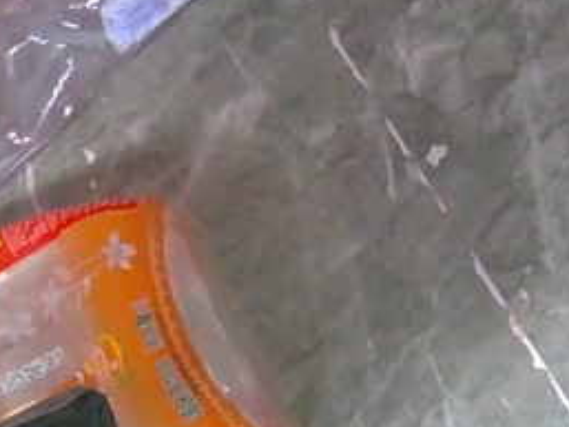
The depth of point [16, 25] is 13.1in.
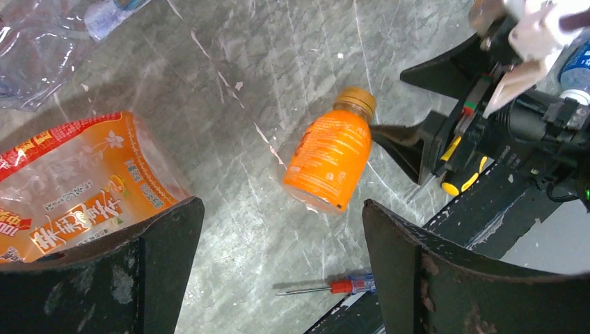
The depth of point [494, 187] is 15.4in.
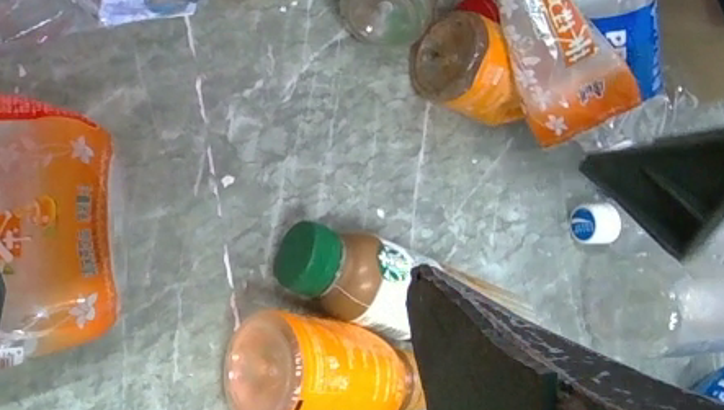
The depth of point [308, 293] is 15.4in.
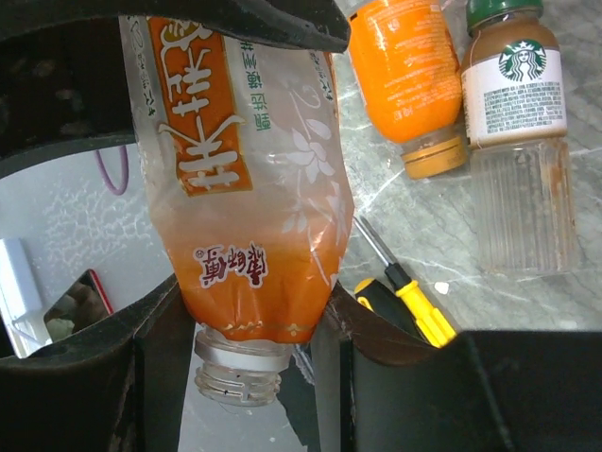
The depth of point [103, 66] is 5.0in.
